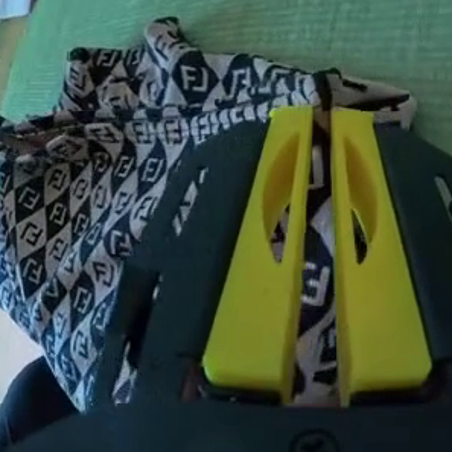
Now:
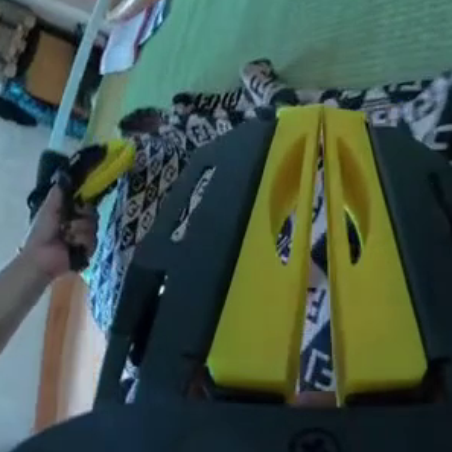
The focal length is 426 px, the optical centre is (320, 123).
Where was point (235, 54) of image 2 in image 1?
[137, 8]
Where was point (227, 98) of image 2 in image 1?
[129, 56]
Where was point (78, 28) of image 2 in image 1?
out of view
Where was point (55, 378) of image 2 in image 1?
out of view
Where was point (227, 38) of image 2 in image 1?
out of view
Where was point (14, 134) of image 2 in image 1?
out of view
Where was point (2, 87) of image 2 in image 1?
out of view
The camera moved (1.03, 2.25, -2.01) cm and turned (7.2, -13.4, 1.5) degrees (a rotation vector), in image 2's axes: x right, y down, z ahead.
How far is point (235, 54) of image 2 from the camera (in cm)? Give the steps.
Same point in image 1: (137, 8)
Lens distortion: too large to triangulate
Estimated depth ≈ 69.9 cm
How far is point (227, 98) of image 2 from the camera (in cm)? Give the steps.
Same point in image 1: (129, 56)
Lens distortion: too large to triangulate
Estimated depth ≈ 65.6 cm
